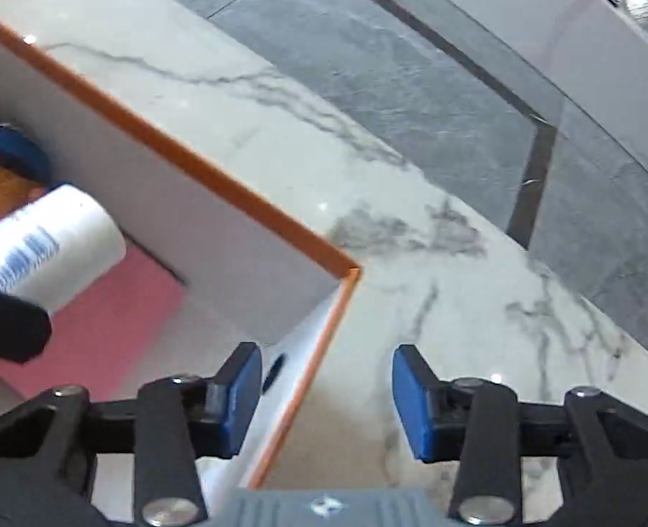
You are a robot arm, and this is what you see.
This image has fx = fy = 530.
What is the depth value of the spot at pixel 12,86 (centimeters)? 21.7 cm
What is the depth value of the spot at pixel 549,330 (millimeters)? 424 mm
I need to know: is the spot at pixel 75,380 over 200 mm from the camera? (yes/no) Yes
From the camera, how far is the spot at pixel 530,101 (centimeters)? 129.3 cm
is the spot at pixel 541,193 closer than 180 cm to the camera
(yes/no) Yes
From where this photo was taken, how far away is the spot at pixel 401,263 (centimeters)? 39.2 cm
